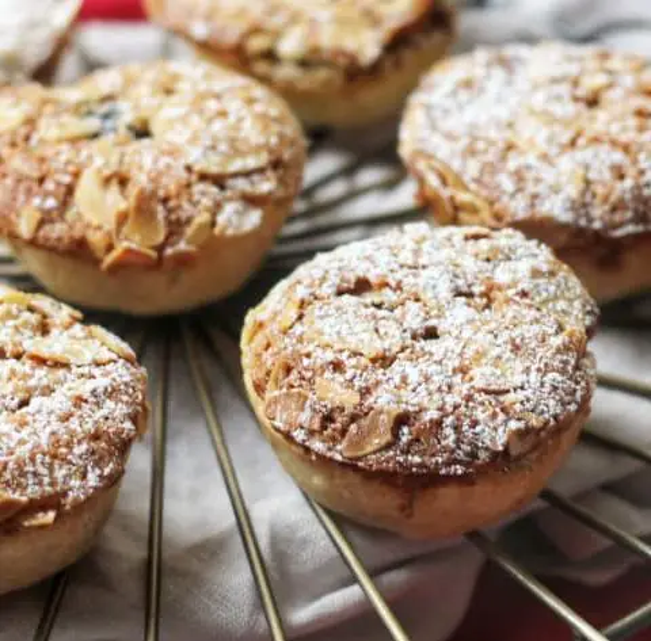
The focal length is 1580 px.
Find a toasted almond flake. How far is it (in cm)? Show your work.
Location: (231, 163)
Edge pixels: (193, 167), (269, 159)
Size in the image = sqrt((269 - 193)**2 + (167 - 159)**2) = 76 px
True size ~ 1.8 cm
Depth = focal length * true size / size in the image = 1580 * 1.8 / 76 = 37.4 cm
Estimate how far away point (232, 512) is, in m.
0.34
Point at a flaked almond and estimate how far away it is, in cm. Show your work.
Location: (68, 350)
Edge pixels: (26, 346), (114, 355)
Size in the image = sqrt((114 - 26)**2 + (355 - 346)**2) = 88 px
True size ~ 1.8 cm
Depth = focal length * true size / size in the image = 1580 * 1.8 / 88 = 32.3 cm
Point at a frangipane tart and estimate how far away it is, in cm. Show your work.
Location: (423, 376)
Edge pixels: (252, 403), (586, 351)
Size in the image = sqrt((586 - 252)**2 + (403 - 351)**2) = 338 px
True size ~ 6.9 cm
Depth = focal length * true size / size in the image = 1580 * 6.9 / 338 = 32.3 cm
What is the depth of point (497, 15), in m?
0.51
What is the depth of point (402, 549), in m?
0.33
